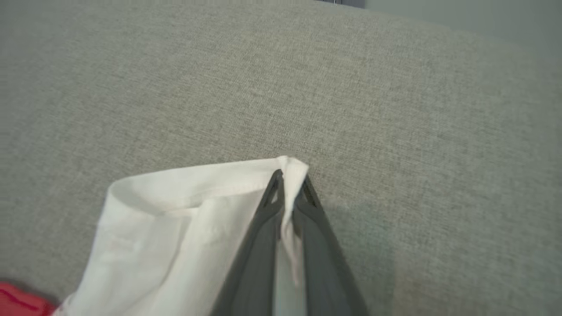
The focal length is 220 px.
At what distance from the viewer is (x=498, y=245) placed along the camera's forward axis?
0.327ft

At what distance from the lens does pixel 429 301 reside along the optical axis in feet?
0.307

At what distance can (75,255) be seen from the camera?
103 millimetres

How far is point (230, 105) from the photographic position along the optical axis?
130 mm

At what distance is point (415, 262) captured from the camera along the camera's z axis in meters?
0.099

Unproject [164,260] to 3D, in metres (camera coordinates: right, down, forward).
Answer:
(-0.055, 0.049, 0.101)

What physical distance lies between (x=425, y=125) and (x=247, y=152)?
4.01 inches

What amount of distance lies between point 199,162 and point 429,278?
12.5 centimetres

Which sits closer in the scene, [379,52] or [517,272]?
[517,272]

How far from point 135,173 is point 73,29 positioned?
146 millimetres

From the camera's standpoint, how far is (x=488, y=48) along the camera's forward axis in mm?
143

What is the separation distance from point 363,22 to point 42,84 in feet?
0.753

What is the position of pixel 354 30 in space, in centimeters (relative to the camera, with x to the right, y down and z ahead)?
(5.3, -9.0, 15.2)

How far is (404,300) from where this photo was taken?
3.70 inches

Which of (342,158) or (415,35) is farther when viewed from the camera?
(415,35)

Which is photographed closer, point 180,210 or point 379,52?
point 180,210

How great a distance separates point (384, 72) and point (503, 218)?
102mm

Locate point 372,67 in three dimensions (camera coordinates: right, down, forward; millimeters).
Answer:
(59, -57, 138)

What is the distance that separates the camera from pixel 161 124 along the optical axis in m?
0.125

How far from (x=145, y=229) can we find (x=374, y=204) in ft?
0.371

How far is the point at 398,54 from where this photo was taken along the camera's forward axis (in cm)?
14.3
